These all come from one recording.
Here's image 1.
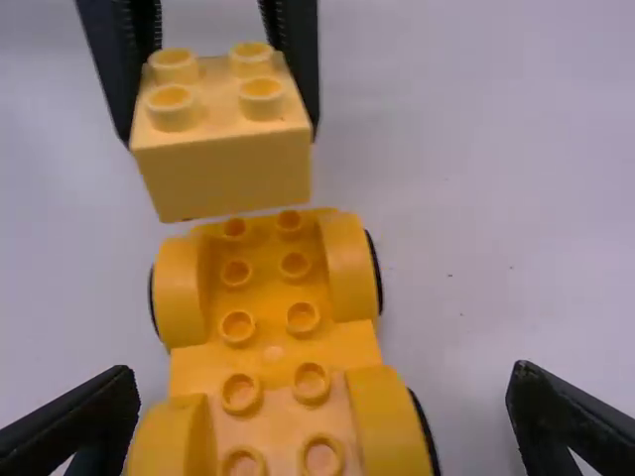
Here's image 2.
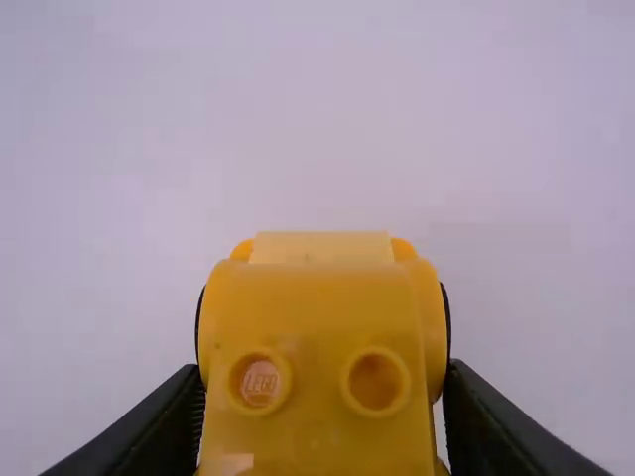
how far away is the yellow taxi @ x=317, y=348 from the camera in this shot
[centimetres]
7
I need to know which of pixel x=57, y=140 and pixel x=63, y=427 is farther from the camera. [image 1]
pixel x=57, y=140
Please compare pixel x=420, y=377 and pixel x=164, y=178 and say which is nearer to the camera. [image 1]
pixel x=164, y=178
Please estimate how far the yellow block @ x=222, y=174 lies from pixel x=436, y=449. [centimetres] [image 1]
8
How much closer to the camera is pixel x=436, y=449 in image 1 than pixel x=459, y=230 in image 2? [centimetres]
10
